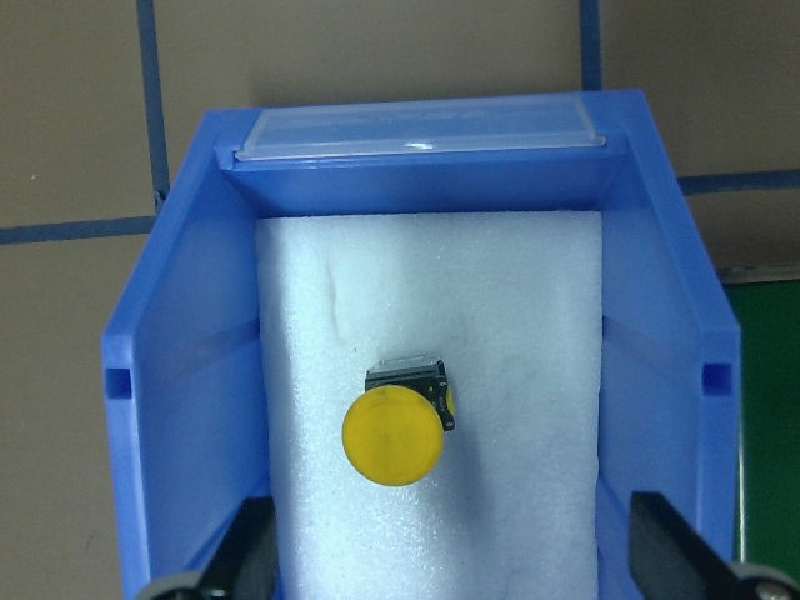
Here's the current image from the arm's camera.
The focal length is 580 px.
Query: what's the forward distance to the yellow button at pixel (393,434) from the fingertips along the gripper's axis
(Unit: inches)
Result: 2.1 inches.
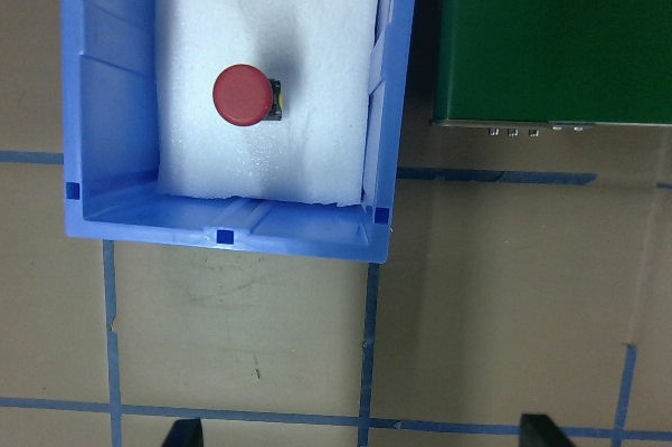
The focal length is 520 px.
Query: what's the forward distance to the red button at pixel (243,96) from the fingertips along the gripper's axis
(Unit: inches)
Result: 7.2 inches.
